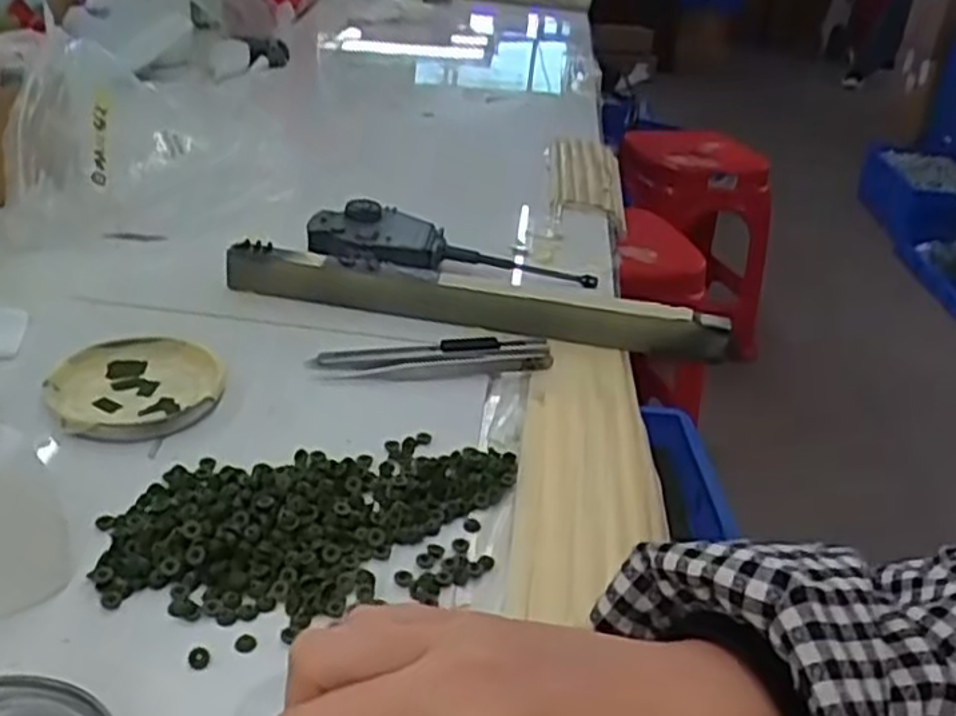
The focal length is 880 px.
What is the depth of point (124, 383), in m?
0.42
